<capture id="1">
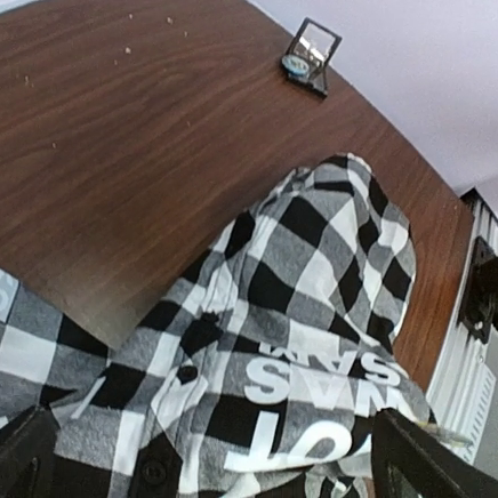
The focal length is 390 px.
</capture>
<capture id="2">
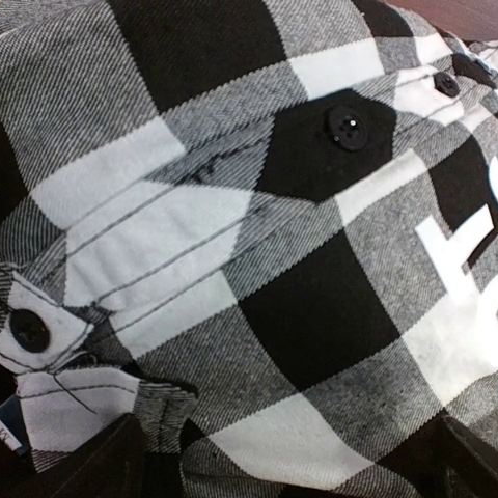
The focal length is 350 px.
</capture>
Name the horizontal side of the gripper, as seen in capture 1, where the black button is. Left.
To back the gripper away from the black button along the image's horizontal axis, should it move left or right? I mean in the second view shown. Left.
